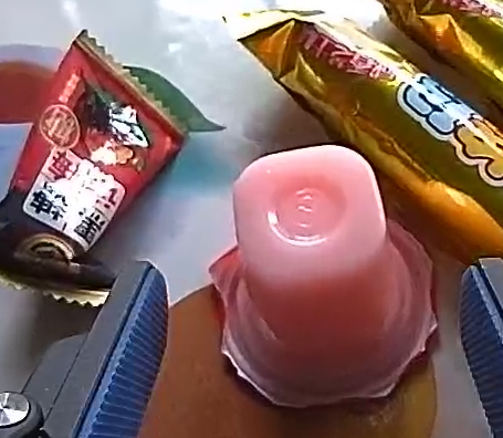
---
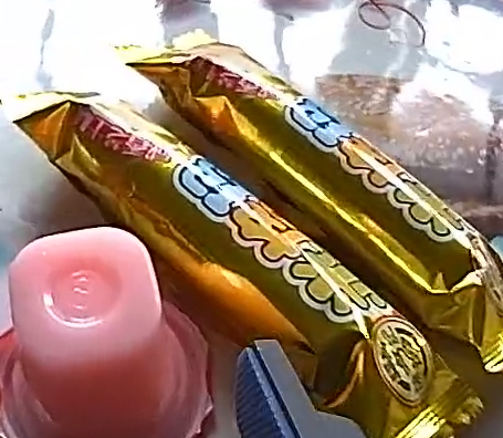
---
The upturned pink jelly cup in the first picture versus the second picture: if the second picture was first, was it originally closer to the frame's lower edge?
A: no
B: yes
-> B: yes
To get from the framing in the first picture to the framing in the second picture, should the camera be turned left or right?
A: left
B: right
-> B: right
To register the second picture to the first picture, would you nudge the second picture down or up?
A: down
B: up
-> B: up
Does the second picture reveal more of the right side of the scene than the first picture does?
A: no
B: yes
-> B: yes
